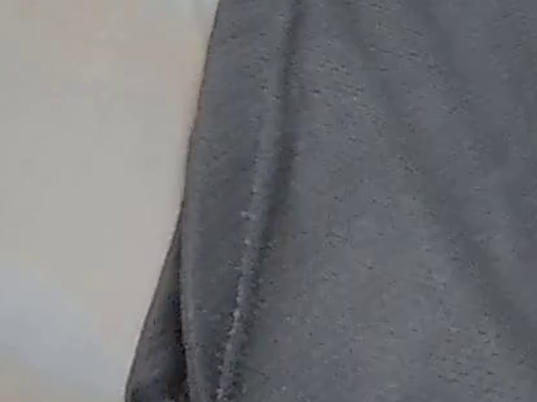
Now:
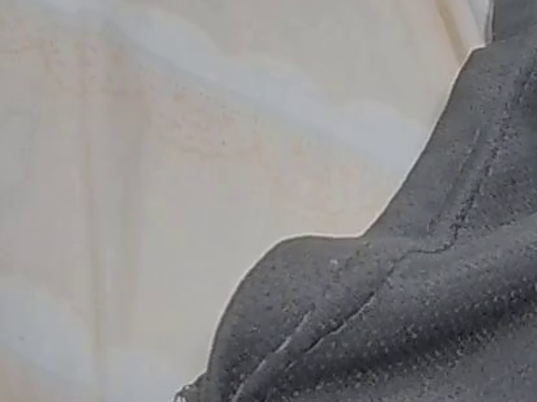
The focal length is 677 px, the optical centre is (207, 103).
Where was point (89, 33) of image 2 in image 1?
out of view
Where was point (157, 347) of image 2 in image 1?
out of view
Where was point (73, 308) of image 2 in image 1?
out of view
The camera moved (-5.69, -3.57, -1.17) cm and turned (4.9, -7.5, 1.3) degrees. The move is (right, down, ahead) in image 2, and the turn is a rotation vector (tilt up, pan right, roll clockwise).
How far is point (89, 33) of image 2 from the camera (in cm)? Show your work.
Same point in image 1: out of view, so can't triangulate
Depth ~ 15.9 cm
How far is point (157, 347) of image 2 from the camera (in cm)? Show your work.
Same point in image 1: out of view, so can't triangulate
Depth ~ 12.5 cm
